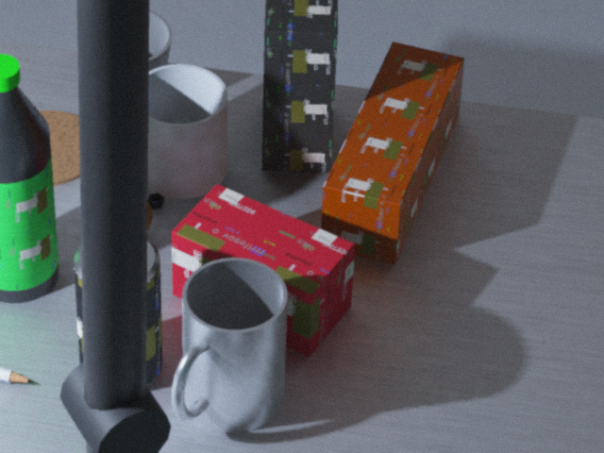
- In this picture, how far from the camera is the box at x=299, y=85?
(A) 1.9 metres
(B) 4.1 metres
- A
- What's the range from the camera to the spot at pixel x=8, y=258?
(A) 1.8 metres
(B) 1.1 metres
(C) 3.0 metres
(D) 5.0 metres
- A
- The spot at pixel x=154, y=65 nearer to the lens than the spot at pixel x=245, y=62?
(A) No
(B) Yes
- B
- Let me check the distance from the mug at x=231, y=360 to the box at x=299, y=85.
(A) 2.9 metres
(B) 1.4 metres
(C) 0.3 metres
(D) 0.7 metres
- C
- how far is it the spot at pixel x=247, y=429 to the spot at pixel x=154, y=65
(A) 1.6 metres
(B) 0.8 metres
(C) 0.2 metres
(D) 0.4 metres
- D
- the mug at x=231, y=360 further than 0.7 metres from cam
(A) Yes
(B) No
- A
